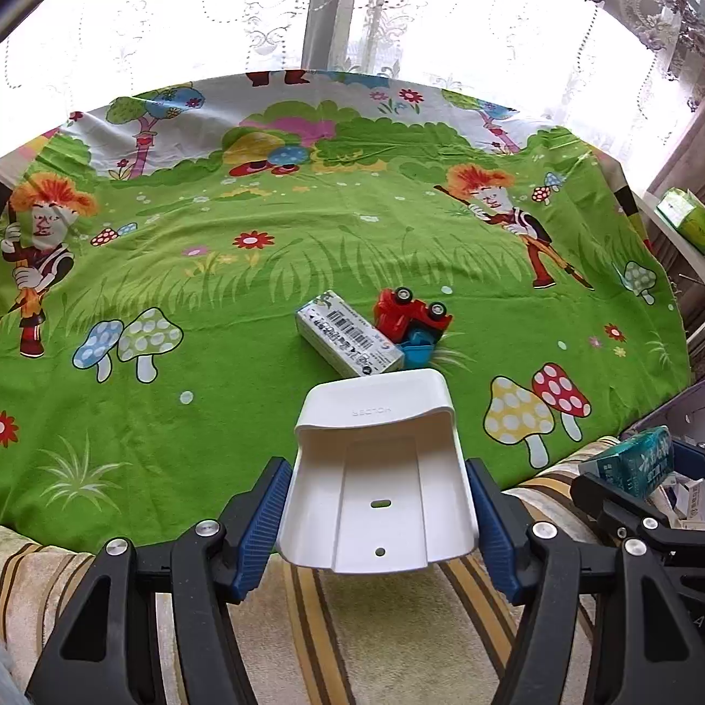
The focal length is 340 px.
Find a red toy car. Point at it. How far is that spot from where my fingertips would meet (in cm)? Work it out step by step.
Where the fingertips would meet: at (373, 461), depth ≈ 13.1 cm
Red toy car: at (399, 314), depth ≈ 22.9 cm
Ahead = object depth - fingertip depth = 22.9 - 13.1 = 9.8 cm
Right of the fingertips ≈ 1.8 cm
Down from the fingertips ≈ -7.6 cm
Distance = sqrt(ahead^2 + right^2 + down^2) = sqrt(9.8^2 + 1.8^2 + (-7.6)^2) = 12.5 cm
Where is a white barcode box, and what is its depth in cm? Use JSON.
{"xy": [339, 334], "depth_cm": 21.5}
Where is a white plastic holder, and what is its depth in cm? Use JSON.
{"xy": [378, 498], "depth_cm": 11.6}
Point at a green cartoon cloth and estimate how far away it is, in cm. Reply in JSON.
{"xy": [137, 368], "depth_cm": 19.9}
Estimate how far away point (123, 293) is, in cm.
23.0
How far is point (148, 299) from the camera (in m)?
0.231
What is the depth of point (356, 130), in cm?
41.7
